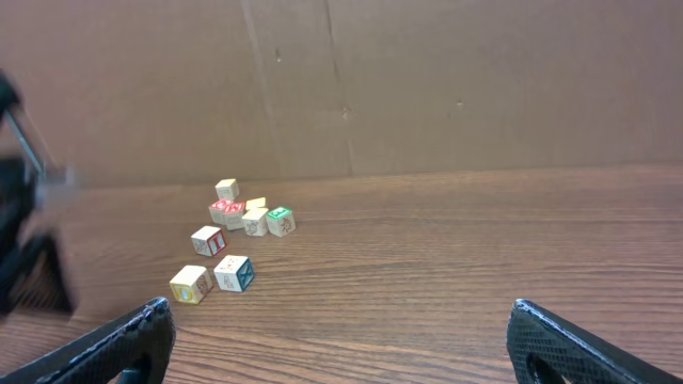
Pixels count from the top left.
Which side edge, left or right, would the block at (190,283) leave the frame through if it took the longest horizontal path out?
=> Right
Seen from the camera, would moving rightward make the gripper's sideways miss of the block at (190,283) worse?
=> Yes
